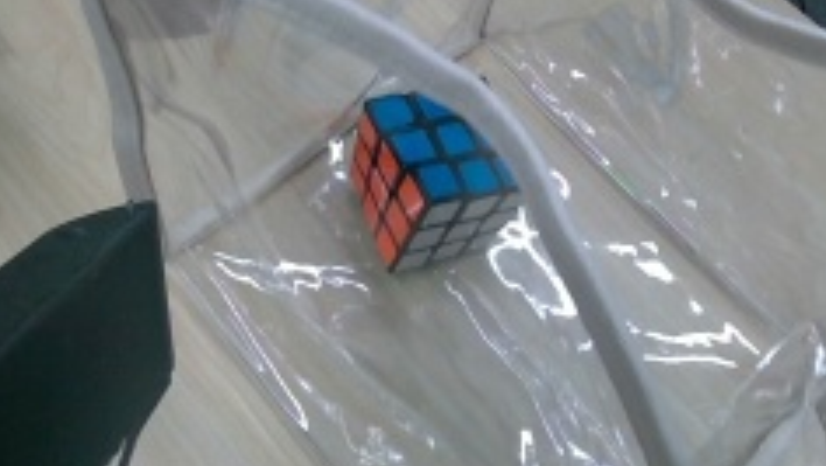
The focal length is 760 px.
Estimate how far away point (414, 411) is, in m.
0.318
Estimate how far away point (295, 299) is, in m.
0.334
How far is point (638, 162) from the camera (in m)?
0.389
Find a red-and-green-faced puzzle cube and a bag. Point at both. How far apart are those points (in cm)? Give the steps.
Red-and-green-faced puzzle cube: at (428, 176), depth ≈ 29.6 cm
Bag: at (579, 408), depth ≈ 32.6 cm
Offset in the image plane ≈ 11.8 cm
Depth offset = 32.6 - 29.6 = 3.0 cm
Total distance = sqrt(offset in the image plane^2 + depth offset^2) = sqrt(11.8^2 + 3.0^2) = 12.2 cm
